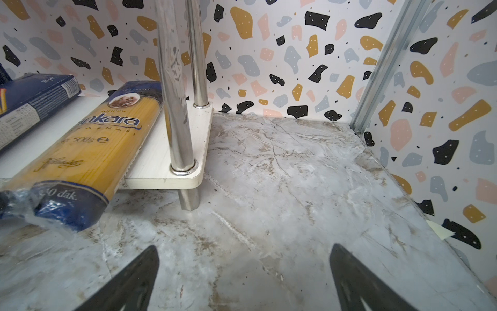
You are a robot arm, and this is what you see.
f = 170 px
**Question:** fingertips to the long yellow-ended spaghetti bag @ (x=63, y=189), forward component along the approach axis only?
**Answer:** Something like 4.1 cm.

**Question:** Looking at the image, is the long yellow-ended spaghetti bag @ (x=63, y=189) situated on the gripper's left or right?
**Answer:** I'm going with left.

